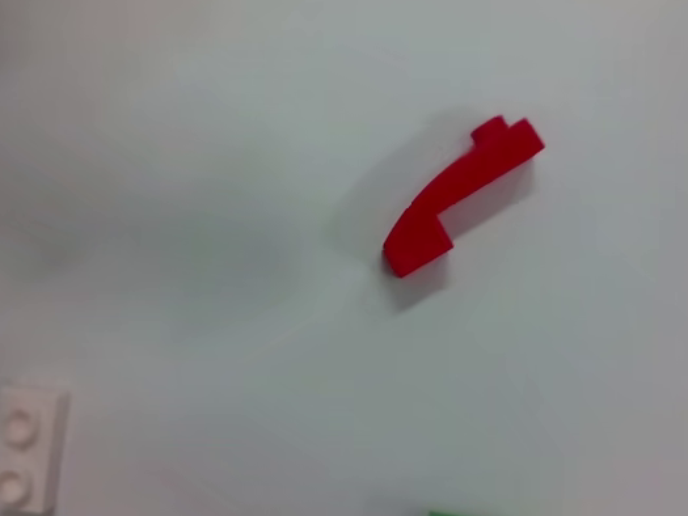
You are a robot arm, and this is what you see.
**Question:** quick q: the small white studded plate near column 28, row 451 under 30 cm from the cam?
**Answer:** yes

